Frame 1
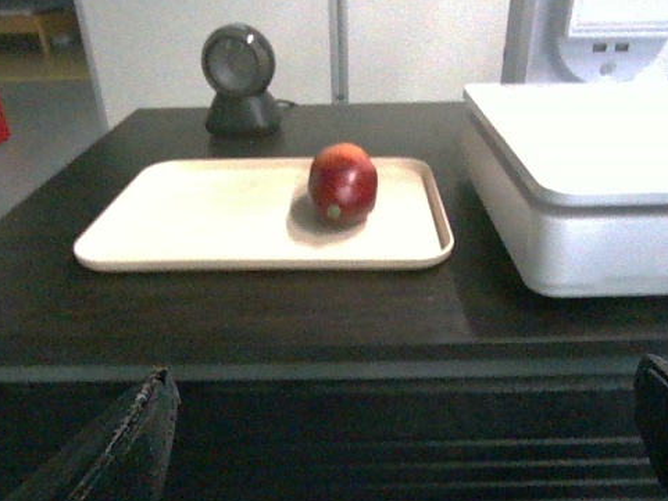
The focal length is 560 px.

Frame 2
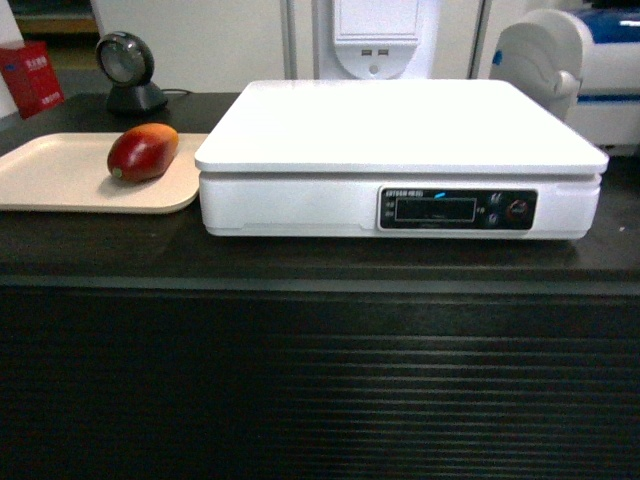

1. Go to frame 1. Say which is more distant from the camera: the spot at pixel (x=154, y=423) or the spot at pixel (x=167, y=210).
The spot at pixel (x=167, y=210).
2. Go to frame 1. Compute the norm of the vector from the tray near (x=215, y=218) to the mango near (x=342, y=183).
Roughly 130 mm.
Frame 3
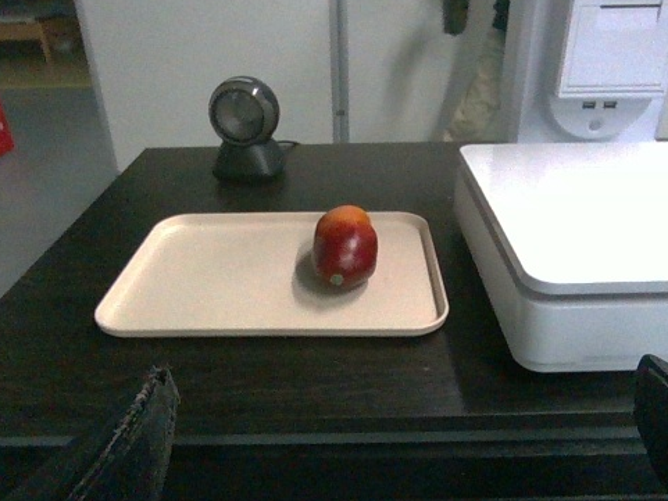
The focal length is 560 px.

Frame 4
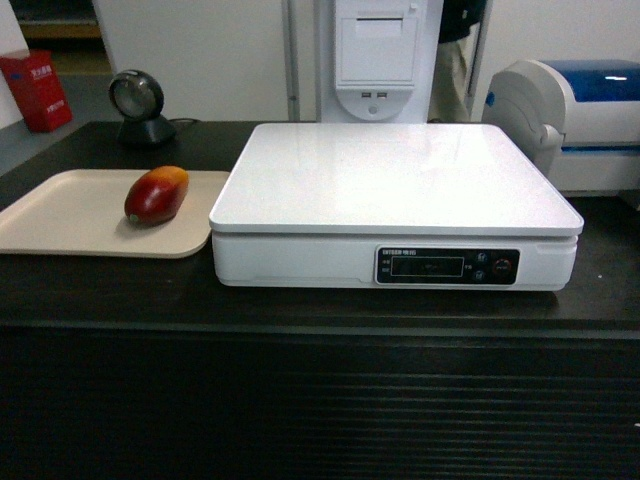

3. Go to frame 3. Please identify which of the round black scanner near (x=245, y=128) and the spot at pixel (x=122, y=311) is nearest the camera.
The spot at pixel (x=122, y=311).
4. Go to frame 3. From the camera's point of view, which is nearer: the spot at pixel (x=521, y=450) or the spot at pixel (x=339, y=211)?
The spot at pixel (x=521, y=450).
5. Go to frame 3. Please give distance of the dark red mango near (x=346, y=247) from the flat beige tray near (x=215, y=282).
Roughly 136 mm.
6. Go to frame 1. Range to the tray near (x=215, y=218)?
Roughly 519 mm.
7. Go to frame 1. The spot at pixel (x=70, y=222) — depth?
Roughly 530 mm.
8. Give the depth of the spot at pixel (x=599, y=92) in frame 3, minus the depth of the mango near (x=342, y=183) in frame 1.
147 mm.
